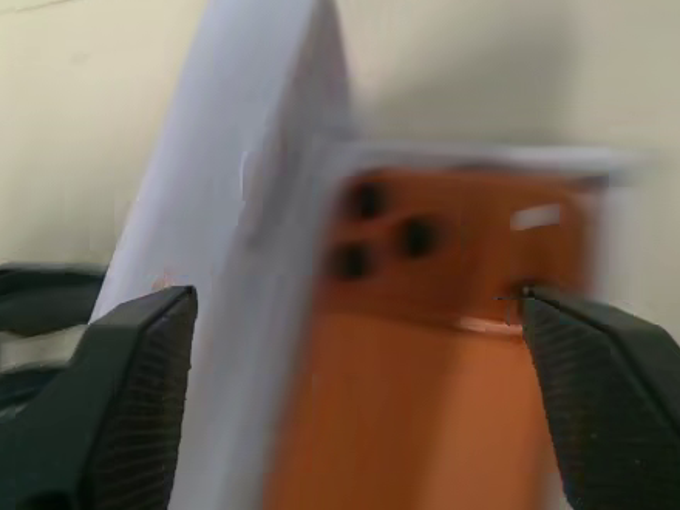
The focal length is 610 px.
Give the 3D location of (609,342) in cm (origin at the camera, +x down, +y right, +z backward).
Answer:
(1.1, 3.3, -7.6)

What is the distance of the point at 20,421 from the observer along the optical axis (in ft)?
0.203

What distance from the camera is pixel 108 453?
0.060 metres

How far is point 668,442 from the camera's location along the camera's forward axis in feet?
0.212

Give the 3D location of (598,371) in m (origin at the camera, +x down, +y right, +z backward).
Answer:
(0.015, 0.032, -0.078)

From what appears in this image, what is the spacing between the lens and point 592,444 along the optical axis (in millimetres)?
79

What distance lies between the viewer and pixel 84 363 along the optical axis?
2.72 inches

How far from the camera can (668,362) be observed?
2.85 inches

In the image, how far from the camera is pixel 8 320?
180 mm

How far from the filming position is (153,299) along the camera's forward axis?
0.091m

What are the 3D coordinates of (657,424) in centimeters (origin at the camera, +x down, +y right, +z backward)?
(1.8, 3.3, -6.6)

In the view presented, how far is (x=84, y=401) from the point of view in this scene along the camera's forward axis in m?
0.064
